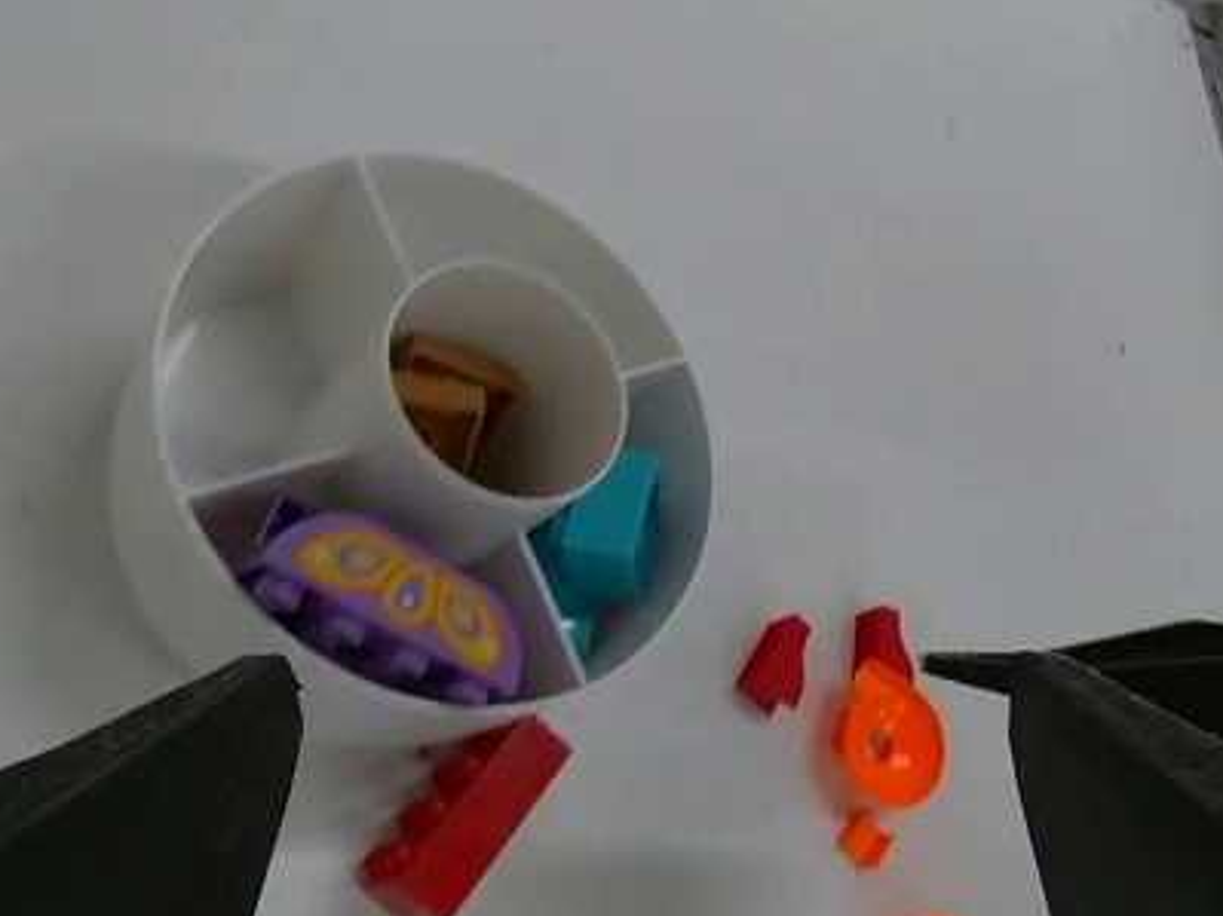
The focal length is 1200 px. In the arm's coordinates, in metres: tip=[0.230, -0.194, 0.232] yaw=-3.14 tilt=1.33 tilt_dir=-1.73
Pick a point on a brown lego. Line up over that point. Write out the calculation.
Brown lego: at (449, 396)
Where the gripper would land: (215, 874)
Offset right in the image ≈ 0.018 m
Offset up in the image ≈ 0.105 m
Image right, in the arm's axes = (cos(yaw), sin(yaw)) = (cos(-3.14), sin(-3.14)) = (-1.000, -0.002)
Image up, in the arm's axes = (-sin(yaw), cos(yaw)) = (0.002, -1.000)
Move = offset right × image right + offset up × image up = 0.018 × (-1.000, -0.002) + 0.105 × (0.002, -1.000) = (-0.018, -0.105) m
Target = tip + move = (0.230, -0.194) + (-0.018, -0.105) = (0.212, -0.299) m
Length of the move = √((-0.018)² + (-0.105)²) = 0.107 m
Lined up already (within 0.02 m)? 0.107 ≥ 0.02, so no
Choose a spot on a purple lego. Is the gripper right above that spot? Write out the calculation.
Purple lego: at (387, 601)
Where the gripper would land: (215, 874)
Offset right in the image ≈ 0.004 m
Offset up in the image ≈ 0.045 m
Image right, in the arm's axes = (cos(yaw), sin(yaw)) = (cos(-3.14), sin(-3.14)) = (-1.000, -0.002)
Image up, in the arm's axes = (-sin(yaw), cos(yaw)) = (0.002, -1.000)
Move = offset right × image right + offset up × image up = 0.004 × (-1.000, -0.002) + 0.045 × (0.002, -1.000) = (-0.004, -0.045) m
Target = tip + move = (0.230, -0.194) + (-0.004, -0.045) = (0.226, -0.239) m
Length of the move = √((-0.004)² + (-0.045)²) = 0.045 m
Lined up (within 0.02 m)? 0.045 ≥ 0.02, so no
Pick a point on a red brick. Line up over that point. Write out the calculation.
Red brick: at (467, 816)
Where the gripper would land: (215, 874)
Offset right in the image ≈ 0.058 m
Offset up in the image ≈ 0.017 m
Image right, in the arm's axes = (cos(yaw), sin(yaw)) = (cos(-3.14), sin(-3.14)) = (-1.000, -0.002)
Image up, in the arm's axes = (-sin(yaw), cos(yaw)) = (0.002, -1.000)
Move = offset right × image right + offset up × image up = 0.058 × (-1.000, -0.002) + 0.017 × (0.002, -1.000) = (-0.058, -0.017) m
Target = tip + move = (0.230, -0.194) + (-0.058, -0.017) = (0.172, -0.211) m
Length of the move = √((-0.058)² + (-0.017)²) = 0.060 m
Lined up already (within 0.02 m)? 0.060 ≥ 0.02, so no
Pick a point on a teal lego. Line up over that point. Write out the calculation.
Teal lego: at (602, 534)
Where the gripper would land: (215, 874)
Offset right in the image ≈ 0.064 m
Offset up in the image ≈ 0.081 m
Image right, in the arm's axes = (cos(yaw), sin(yaw)) = (cos(-3.14), sin(-3.14)) = (-1.000, -0.002)
Image up, in the arm's axes = (-sin(yaw), cos(yaw)) = (0.002, -1.000)
Move = offset right × image right + offset up × image up = 0.064 × (-1.000, -0.002) + 0.081 × (0.002, -1.000) = (-0.064, -0.081) m
Target = tip + move = (0.230, -0.194) + (-0.064, -0.081) = (0.166, -0.275) m
Length of the move = √((-0.064)² + (-0.081)²) = 0.103 m
Lined up already (within 0.02 m)? 0.103 ≥ 0.02, so no
